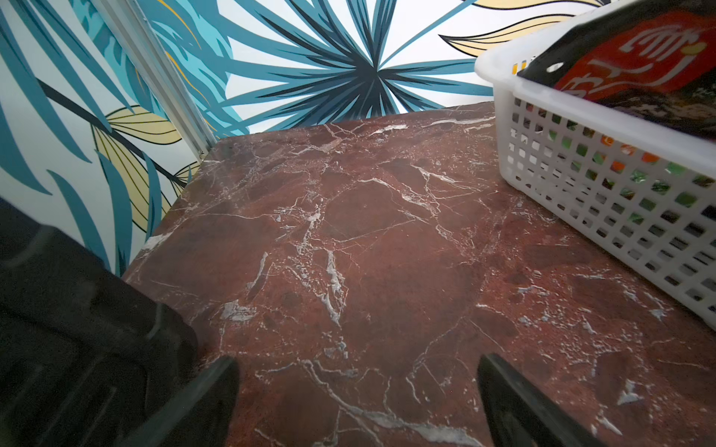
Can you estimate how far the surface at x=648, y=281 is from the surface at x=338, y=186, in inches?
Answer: 10.5 in
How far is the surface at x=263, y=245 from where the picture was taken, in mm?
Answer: 252 mm
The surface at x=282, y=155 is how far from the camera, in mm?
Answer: 356 mm
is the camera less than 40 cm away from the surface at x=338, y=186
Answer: yes
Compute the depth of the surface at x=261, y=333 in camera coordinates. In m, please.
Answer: 0.193 m
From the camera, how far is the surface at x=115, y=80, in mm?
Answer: 325 mm
